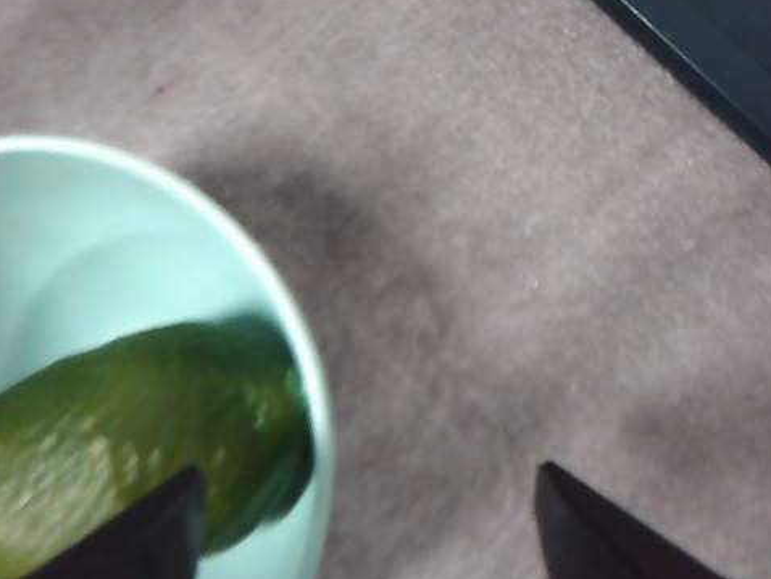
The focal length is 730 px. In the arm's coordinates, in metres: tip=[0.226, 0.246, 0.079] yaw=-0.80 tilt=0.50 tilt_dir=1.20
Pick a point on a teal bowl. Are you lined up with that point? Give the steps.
Teal bowl: at (5, 255)
Where the gripper would land: (420, 453)
Gap right in the picture ≈ -0.090 m
Gap up in the picture ≈ 0.045 m
Picture right, in the arm's axes = (cos(yaw), sin(yaw)) = (cos(-0.80), sin(-0.80)) = (0.697, -0.717)
Picture up, in the arm's axes = (-sin(yaw), cos(yaw)) = (0.717, 0.697)
Move = gap right × picture right + gap up × picture up = -0.090 × (0.697, -0.717) + 0.045 × (0.717, 0.697) = (-0.030, 0.096) m
New position = tip + move = (0.226, 0.246) + (-0.030, 0.096) = (0.196, 0.342) m
Distance to move = √((-0.030)² + 0.096²) = 0.101 m
Lined up (within 0.02 m)? 0.101 ≥ 0.02, so no
